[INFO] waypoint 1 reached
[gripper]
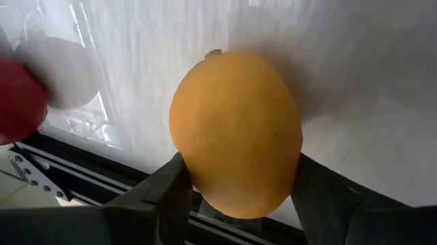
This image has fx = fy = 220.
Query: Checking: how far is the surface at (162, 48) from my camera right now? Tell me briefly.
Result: The surface at (162, 48) sits about 14.0 cm away.
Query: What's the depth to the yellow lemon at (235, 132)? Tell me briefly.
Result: Estimated at 7.8 cm.
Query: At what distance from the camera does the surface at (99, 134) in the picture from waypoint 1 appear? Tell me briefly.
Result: It's 21.6 cm away.
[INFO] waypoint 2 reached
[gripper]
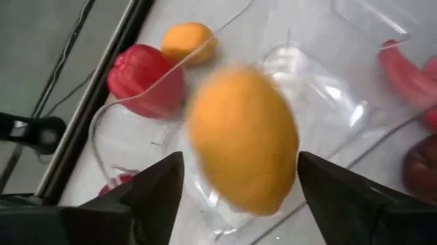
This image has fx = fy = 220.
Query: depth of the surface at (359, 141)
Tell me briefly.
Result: 24.7 cm.
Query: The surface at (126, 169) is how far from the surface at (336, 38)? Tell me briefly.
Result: roughly 33.0 cm
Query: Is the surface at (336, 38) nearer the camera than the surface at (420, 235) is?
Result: No
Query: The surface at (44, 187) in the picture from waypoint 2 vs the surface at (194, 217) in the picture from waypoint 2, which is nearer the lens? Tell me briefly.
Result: The surface at (194, 217) in the picture from waypoint 2, I think.
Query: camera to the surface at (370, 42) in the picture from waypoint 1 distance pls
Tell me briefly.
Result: It's 9.8 cm away.
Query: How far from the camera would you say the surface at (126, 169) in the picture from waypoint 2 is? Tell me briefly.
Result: 30.5 cm, roughly.
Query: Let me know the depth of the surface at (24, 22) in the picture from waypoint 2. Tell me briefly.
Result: I'd say 174.6 cm.
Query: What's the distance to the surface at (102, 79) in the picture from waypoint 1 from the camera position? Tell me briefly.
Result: Approximately 17.4 cm.
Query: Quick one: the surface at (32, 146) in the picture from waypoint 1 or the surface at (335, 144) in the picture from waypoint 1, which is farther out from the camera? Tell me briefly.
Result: The surface at (32, 146) in the picture from waypoint 1.
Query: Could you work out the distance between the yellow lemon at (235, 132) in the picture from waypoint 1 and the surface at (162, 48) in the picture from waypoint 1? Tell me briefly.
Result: roughly 9.0 cm
